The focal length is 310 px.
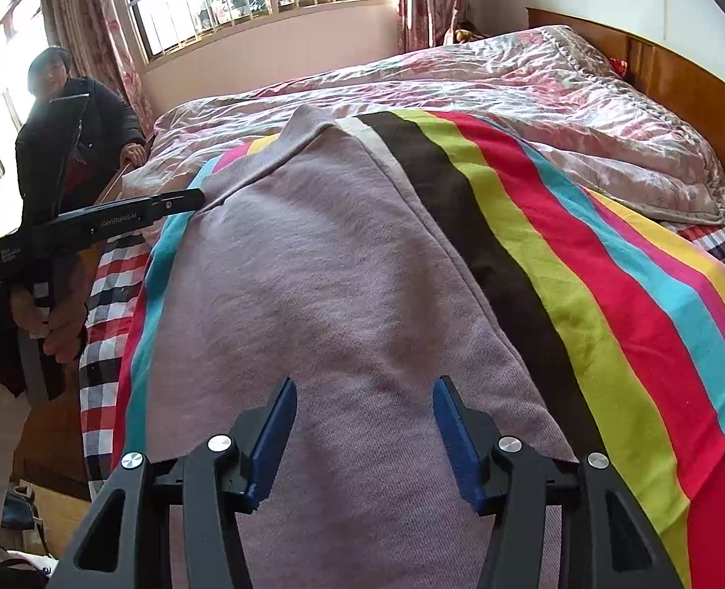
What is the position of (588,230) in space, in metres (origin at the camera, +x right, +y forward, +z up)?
(0.192, 0.209, 0.058)

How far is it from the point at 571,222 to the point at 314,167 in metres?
0.211

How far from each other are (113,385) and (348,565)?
0.479 meters

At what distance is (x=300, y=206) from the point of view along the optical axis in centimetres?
18.6

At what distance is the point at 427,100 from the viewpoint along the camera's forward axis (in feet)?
2.521

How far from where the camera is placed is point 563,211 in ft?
0.734

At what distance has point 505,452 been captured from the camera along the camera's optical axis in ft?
0.218

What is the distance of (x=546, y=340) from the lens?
0.466 feet

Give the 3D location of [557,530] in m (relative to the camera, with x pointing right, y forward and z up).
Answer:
(0.079, 0.078, -0.094)

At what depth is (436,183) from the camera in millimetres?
207

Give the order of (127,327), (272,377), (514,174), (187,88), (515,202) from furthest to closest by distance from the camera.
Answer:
(187,88) → (127,327) → (514,174) → (515,202) → (272,377)

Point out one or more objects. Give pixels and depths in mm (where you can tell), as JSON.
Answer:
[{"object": "striped blanket", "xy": [614, 297], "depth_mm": 157}, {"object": "dark coat", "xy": [104, 124]}, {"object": "pants", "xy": [342, 297], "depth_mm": 146}]

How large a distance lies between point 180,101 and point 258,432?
206.9 cm

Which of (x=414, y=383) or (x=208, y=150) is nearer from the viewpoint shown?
(x=414, y=383)

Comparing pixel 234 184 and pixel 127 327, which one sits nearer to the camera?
pixel 234 184

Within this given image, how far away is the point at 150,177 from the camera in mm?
559

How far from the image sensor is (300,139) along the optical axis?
211 mm

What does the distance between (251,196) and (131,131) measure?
3.513 ft
